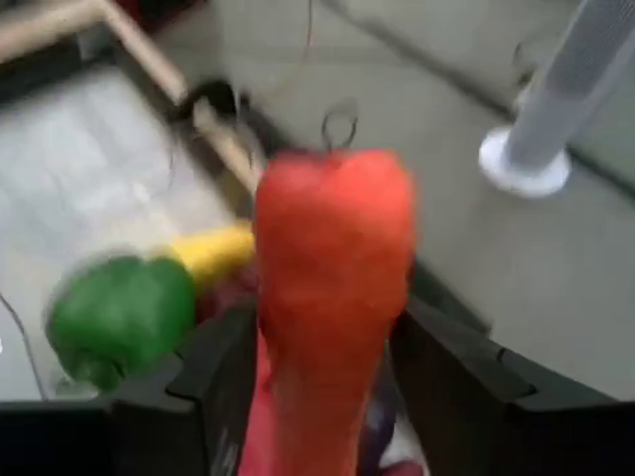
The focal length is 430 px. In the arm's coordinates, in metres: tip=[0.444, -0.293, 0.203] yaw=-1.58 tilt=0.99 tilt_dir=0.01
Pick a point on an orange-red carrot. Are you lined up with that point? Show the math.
Orange-red carrot: at (335, 233)
Spot straight below the gripper: (321, 312)
Offset right in the picture: about 0.001 m
Offset up in the picture: about 0.001 m
Picture right, in the arm's axes = (cos(yaw), sin(yaw)) = (cos(-1.58), sin(-1.58)) = (-0.009, -1.000)
Picture up, in the arm's axes = (-sin(yaw), cos(yaw)) = (1.000, -0.009)
Move = offset right * picture right + offset up * picture up = 0.001 * (-0.009, -1.000) + 0.001 * (1.000, -0.009) = (0.001, -0.001) m
Goal = tip + move = (0.444, -0.293) + (0.001, -0.001) = (0.445, -0.294) m
Distance to move = sqrt(0.001^2 + (-0.001)^2) = 0.001 m
Lined up (within 0.02 m)? 0.001 < 0.02, so yes
